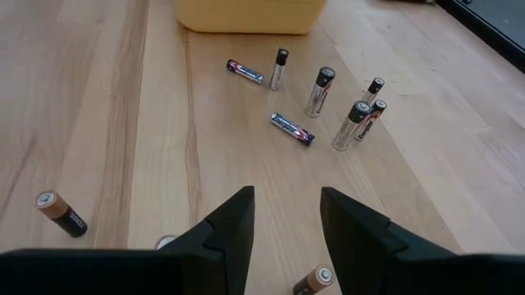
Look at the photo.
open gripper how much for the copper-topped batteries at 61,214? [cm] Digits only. 1.1
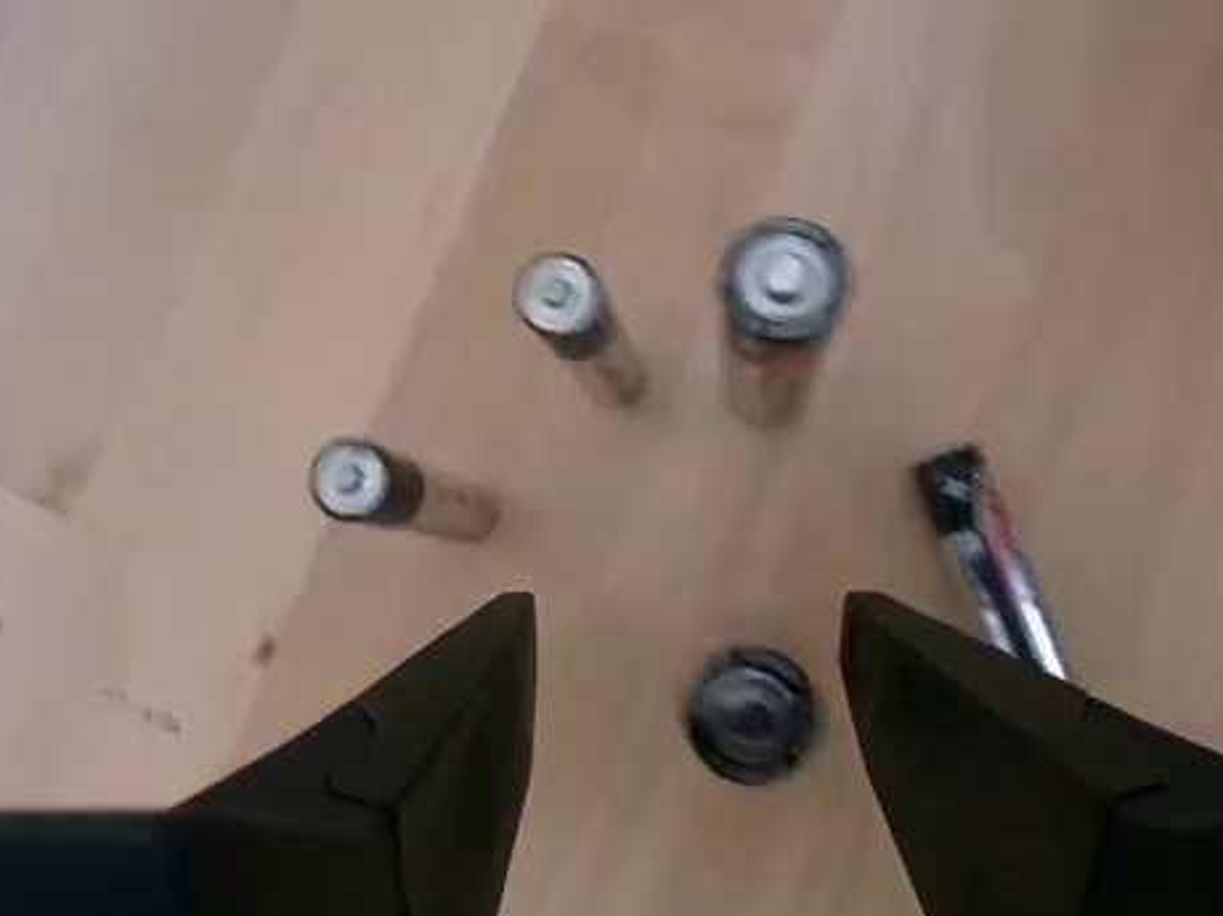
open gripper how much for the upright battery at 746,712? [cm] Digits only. 1.4
